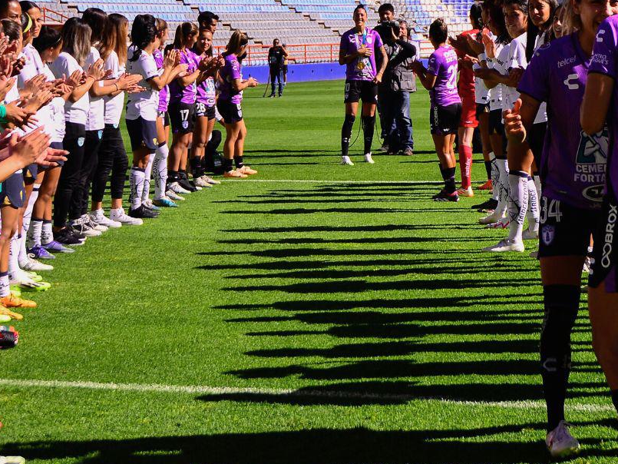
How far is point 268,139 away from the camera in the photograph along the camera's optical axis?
2020 cm

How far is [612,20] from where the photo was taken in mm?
3703

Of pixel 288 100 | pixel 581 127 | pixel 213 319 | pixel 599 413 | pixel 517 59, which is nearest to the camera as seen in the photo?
pixel 581 127

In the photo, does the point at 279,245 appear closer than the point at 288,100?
Yes

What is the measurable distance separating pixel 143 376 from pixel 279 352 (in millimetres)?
903

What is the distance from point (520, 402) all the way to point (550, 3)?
3488 millimetres

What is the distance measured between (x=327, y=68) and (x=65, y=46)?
32837mm

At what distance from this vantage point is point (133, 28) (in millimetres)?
10806

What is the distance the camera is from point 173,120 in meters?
12.8

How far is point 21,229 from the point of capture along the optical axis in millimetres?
8114

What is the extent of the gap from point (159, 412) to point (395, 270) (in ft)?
12.4

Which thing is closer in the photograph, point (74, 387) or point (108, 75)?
point (74, 387)

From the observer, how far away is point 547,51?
4658 mm

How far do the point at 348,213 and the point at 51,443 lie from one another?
23.6 ft

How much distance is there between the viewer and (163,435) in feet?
16.0

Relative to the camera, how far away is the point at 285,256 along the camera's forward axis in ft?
31.0

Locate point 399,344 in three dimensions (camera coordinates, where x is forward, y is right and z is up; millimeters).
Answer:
(6353, 590, -731)

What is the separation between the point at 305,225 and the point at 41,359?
5165 millimetres

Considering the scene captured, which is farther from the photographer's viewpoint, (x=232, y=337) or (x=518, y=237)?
(x=518, y=237)

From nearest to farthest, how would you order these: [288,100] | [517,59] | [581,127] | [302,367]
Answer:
[581,127] < [302,367] < [517,59] < [288,100]

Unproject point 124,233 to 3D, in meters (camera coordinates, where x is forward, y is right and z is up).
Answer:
(10.60, -1.97, -0.02)

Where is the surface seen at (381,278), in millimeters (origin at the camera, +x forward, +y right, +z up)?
(8343, 624, -397)

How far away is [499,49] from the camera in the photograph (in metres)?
9.48
